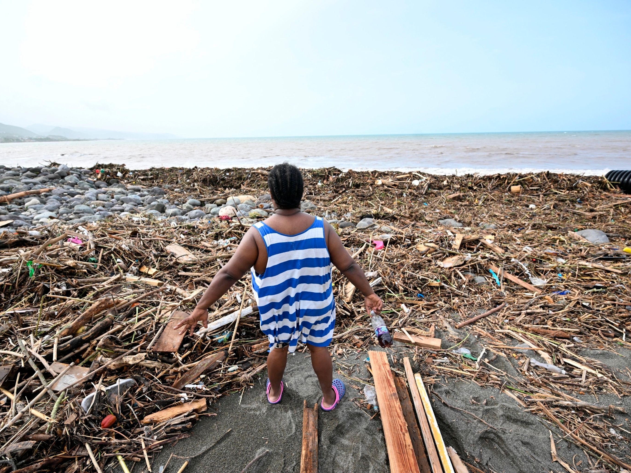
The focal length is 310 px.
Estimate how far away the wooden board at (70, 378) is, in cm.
241.8
